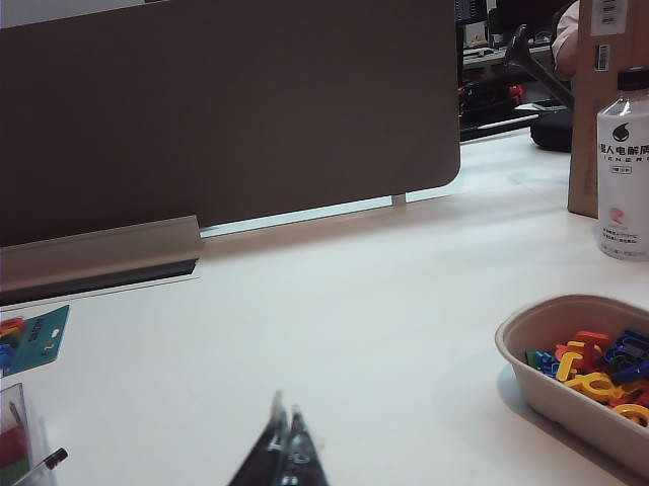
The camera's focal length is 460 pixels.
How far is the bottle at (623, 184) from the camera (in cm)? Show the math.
True span ≈ 16.5 cm
Opposite edges: (623, 95), (623, 258)
Span in pixels = 258 - 95 = 163 px
Depth = focal length · true span / span in pixels = 460 · 16.5 / 163 = 46.6 cm
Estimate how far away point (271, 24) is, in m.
0.63
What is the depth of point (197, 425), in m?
0.36
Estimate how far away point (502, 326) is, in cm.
33.0
